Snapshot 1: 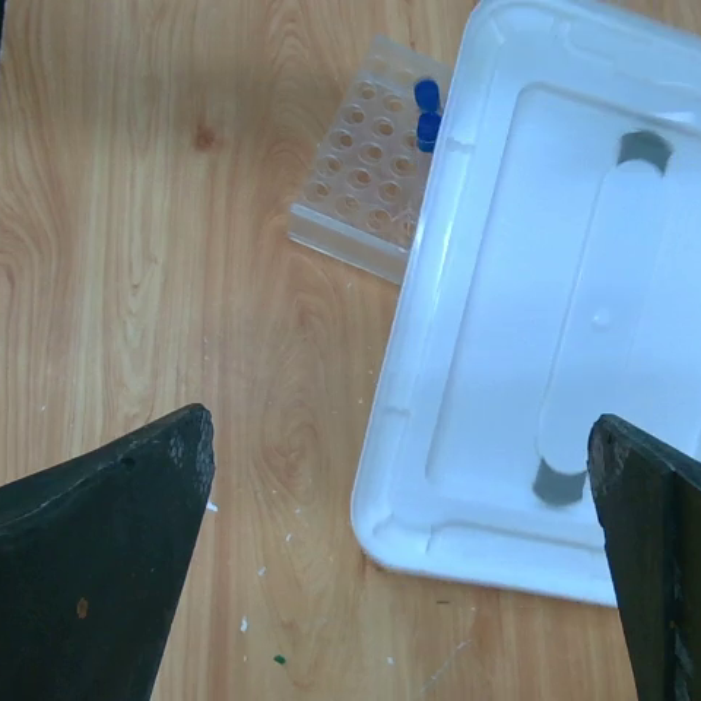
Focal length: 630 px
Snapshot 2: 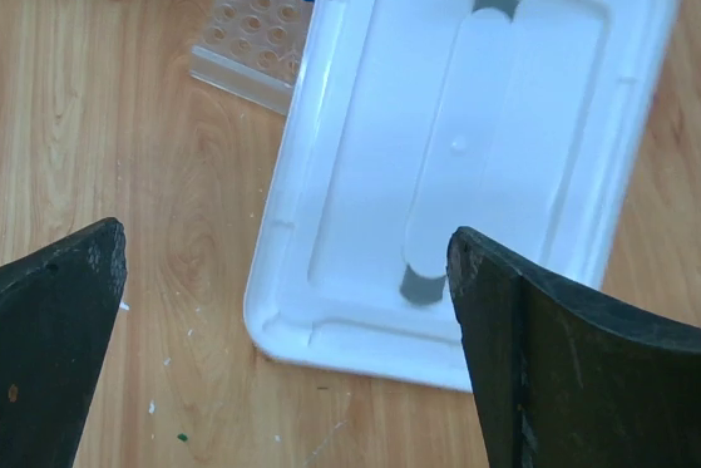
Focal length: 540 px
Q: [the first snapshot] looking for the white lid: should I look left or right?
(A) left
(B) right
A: B
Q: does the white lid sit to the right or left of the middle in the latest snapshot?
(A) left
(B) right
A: B
